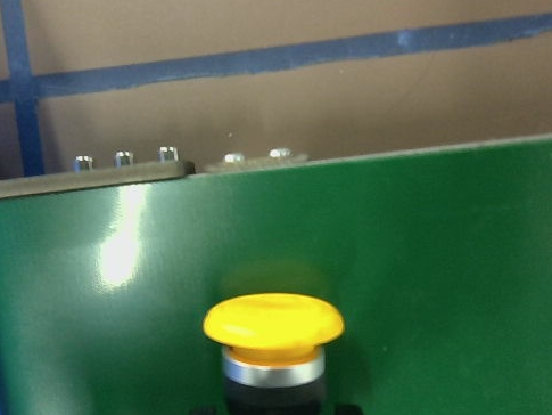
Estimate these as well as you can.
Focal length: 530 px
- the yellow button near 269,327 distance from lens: 6 in
